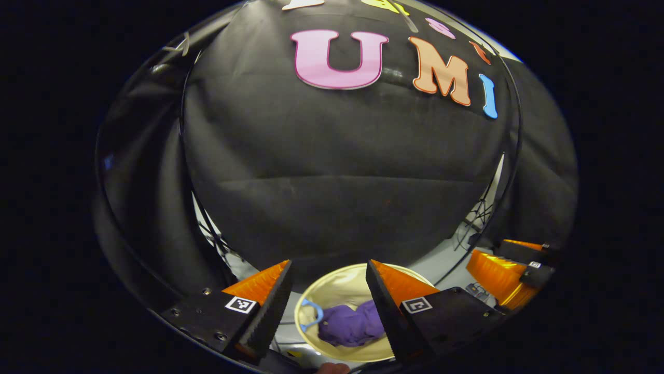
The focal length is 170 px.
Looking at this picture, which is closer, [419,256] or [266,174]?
[266,174]

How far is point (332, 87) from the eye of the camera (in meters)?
0.369

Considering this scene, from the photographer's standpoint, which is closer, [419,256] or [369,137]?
[369,137]

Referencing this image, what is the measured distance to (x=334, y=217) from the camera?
0.534 meters

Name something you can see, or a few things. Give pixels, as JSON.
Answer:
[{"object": "crumpled purple garment", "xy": [351, 325]}, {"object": "round cream laundry hamper", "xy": [337, 288]}]

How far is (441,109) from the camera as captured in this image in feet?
1.329

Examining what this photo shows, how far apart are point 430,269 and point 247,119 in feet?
4.325

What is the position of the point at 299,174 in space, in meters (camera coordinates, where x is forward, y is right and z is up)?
(0.453, -0.089, 0.047)

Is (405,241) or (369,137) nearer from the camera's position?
(369,137)

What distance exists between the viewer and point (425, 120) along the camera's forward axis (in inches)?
16.83

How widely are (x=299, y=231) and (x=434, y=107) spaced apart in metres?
0.653

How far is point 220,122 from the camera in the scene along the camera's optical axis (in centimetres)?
34.6

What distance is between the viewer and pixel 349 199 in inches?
20.28

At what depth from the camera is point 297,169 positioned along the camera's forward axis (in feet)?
1.465

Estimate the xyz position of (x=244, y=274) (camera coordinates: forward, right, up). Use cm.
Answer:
(72.6, -48.5, -53.6)

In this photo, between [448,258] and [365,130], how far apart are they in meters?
1.198

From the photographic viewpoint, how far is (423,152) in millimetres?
477

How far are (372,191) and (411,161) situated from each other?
0.560 feet
